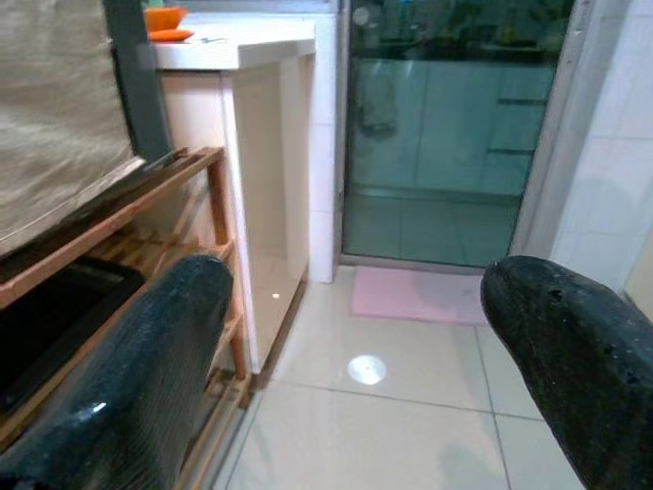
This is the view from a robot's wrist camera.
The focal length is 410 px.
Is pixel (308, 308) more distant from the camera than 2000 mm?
no
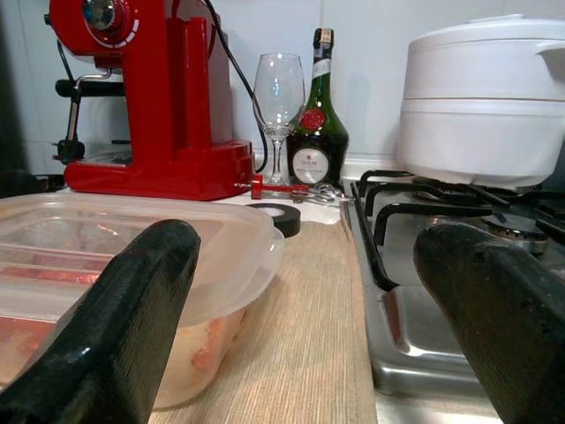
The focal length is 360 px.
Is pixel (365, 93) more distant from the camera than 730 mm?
no
